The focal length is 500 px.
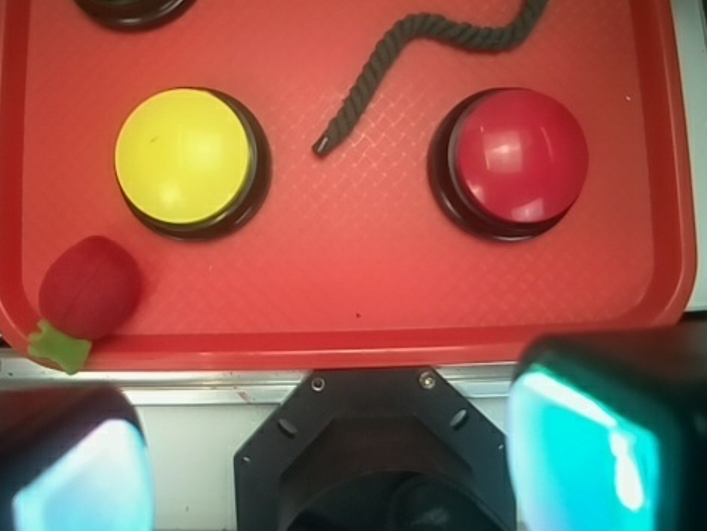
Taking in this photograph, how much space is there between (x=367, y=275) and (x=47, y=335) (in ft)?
0.556

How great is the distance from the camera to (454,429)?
0.853ft

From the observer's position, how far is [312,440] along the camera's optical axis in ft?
0.841

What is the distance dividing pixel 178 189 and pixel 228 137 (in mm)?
36

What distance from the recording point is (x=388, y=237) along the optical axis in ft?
0.926

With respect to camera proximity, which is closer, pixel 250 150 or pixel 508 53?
pixel 250 150

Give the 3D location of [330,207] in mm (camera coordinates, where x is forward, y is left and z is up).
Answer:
(280, 13, 33)

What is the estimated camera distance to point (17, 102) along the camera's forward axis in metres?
0.267

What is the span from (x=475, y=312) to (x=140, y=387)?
0.194 metres

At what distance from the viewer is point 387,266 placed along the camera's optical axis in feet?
0.927

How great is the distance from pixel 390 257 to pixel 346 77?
0.107 meters

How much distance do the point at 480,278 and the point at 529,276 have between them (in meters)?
0.029

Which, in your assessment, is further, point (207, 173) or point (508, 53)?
point (508, 53)

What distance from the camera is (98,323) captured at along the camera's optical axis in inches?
9.61

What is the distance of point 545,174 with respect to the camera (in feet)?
0.826

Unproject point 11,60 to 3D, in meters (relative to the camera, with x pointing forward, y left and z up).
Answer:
(0.263, 0.199, 0.118)

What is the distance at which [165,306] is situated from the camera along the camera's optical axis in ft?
0.905

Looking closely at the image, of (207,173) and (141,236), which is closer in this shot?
(207,173)

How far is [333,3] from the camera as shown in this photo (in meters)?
0.281

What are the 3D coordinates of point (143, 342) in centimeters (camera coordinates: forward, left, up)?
(27.1, 11.7, -4.3)

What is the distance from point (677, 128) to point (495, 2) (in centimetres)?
13.1
